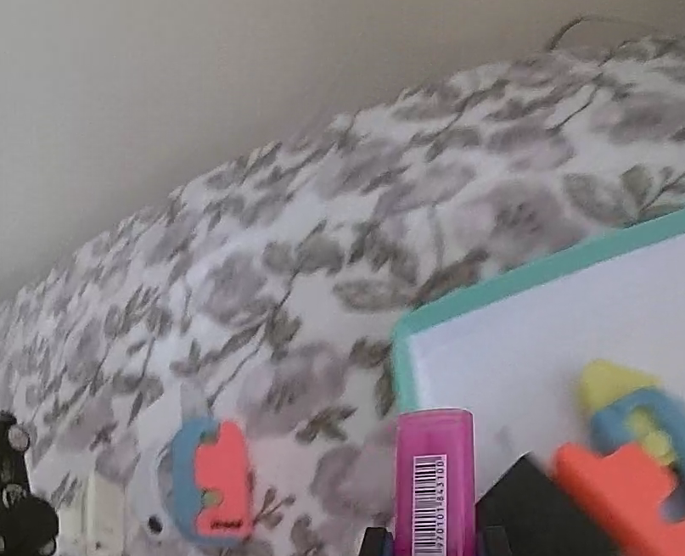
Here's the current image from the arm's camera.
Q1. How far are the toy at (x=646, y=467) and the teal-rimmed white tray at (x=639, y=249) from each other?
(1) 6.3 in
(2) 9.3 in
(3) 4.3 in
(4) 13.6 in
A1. 3

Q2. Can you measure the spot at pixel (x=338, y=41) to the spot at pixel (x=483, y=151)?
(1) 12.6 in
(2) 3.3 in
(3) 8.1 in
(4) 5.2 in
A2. 3

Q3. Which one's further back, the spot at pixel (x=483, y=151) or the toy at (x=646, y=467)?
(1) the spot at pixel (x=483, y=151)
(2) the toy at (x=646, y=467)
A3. 1

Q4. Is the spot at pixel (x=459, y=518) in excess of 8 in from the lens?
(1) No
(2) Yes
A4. 1

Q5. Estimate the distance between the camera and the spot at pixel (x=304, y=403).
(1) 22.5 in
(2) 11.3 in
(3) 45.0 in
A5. 2

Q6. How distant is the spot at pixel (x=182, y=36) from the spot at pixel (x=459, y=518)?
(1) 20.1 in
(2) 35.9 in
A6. 1

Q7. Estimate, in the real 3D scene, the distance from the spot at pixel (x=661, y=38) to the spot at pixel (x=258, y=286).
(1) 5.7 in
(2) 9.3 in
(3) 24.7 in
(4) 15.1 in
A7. 4

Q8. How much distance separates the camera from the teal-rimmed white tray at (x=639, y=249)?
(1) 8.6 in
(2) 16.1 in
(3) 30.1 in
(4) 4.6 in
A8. 1

